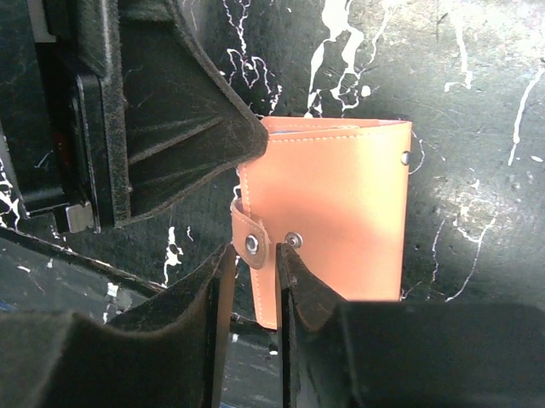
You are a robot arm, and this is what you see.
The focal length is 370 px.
Between the spot at pixel column 9, row 190 and the spot at pixel column 314, row 39, the one that comes first in depth is the spot at pixel column 314, row 39.
The spot at pixel column 76, row 54 sits 9.7 cm from the camera.
Looking through the camera, the spot at pixel column 278, row 167 is about 17.4 cm away.
Of the spot at pixel column 3, row 302 and the spot at pixel column 476, row 291, the one in front from the camera's view is the spot at pixel column 476, row 291.
The distance between the camera and the spot at pixel column 248, row 68 comes out to 18.3 cm.
Measured in 3D, the distance from the spot at pixel column 3, row 302 to the spot at pixel column 9, row 190 is 10.6 cm.
